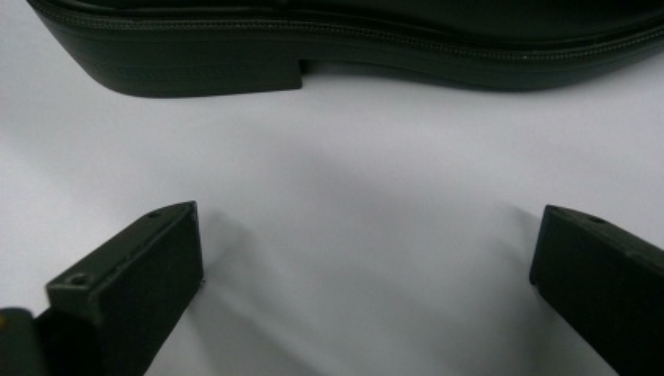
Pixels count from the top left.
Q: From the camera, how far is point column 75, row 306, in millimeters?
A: 50 millimeters
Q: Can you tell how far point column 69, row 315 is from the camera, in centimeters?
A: 5.0 centimeters
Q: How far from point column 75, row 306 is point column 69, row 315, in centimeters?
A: 0.2 centimeters
